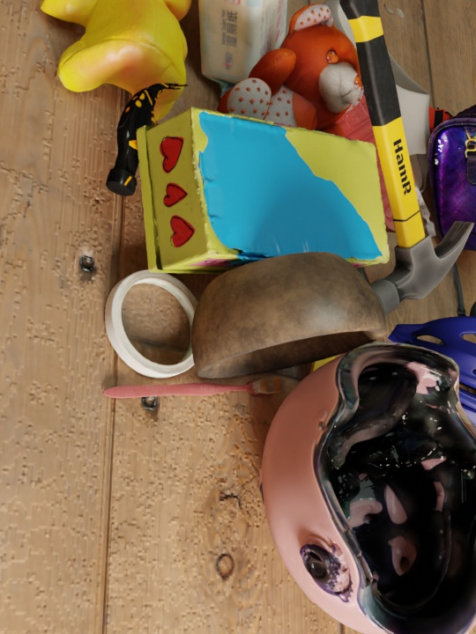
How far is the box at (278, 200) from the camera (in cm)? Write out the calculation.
Edges: (141, 193), (380, 183)
Real size across the line of sight ≈ 20.5 cm
Apparent size = √((380 - 141)² + (193 - 183)²) = 239 px
Focal length ≈ 810 px
Distance = focal length × real size / apparent size = 810 × 20.5 / 239 = 69.5 cm
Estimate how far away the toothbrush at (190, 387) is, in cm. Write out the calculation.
Edges: (104, 391), (292, 385)
Real size across the line of sight ≈ 16.1 cm
Apparent size = √((292 - 104)² + (391 - 385)²) = 188 px
Distance = focal length × real size / apparent size = 810 × 16.1 / 188 = 69.4 cm
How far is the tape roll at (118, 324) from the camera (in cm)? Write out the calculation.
Edges: (149, 270), (149, 377)
Real size across the line of sight ≈ 9.0 cm
Apparent size = 377 - 270 = 107 px
Distance = focal length × real size / apparent size = 810 × 9.0 / 107 = 68.1 cm
